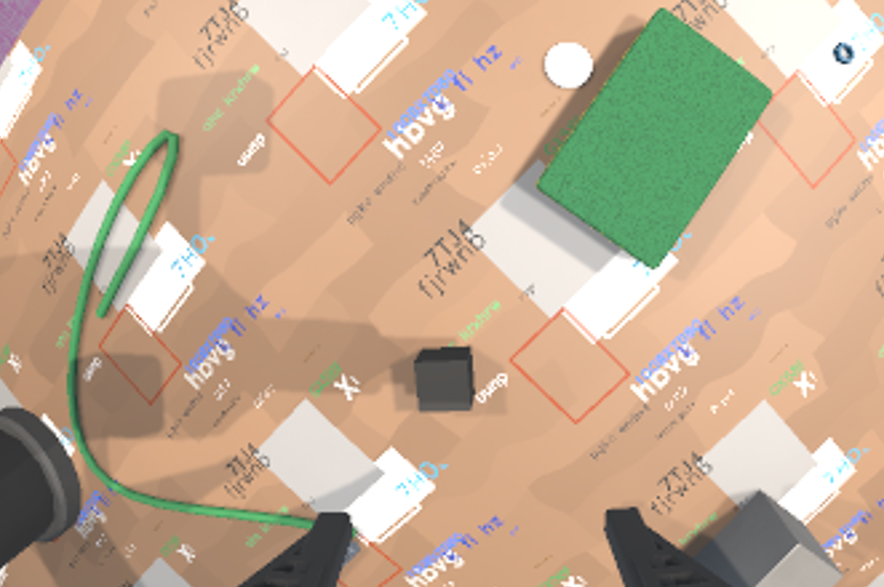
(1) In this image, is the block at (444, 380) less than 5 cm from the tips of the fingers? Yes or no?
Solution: no
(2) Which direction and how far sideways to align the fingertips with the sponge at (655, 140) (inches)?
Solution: Looks like 2.8 in right.
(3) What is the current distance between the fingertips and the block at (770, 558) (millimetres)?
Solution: Close to 173 mm.
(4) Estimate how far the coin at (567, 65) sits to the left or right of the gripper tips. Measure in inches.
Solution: Roughly 1.6 in right.
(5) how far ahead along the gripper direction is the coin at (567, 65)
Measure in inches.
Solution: Something like 5.1 in.
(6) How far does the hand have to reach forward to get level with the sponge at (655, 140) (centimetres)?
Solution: Around 10.4 cm forward.
